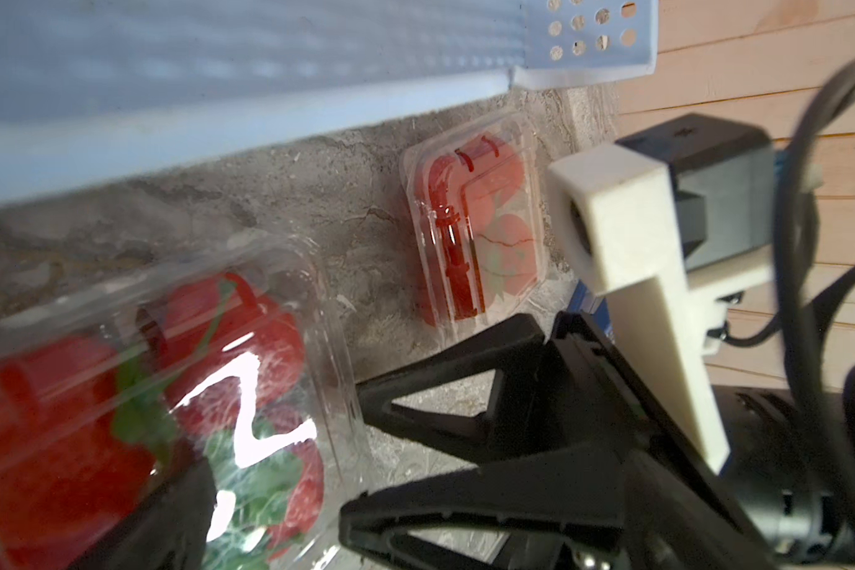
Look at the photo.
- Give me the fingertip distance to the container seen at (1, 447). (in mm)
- 82 millimetres.
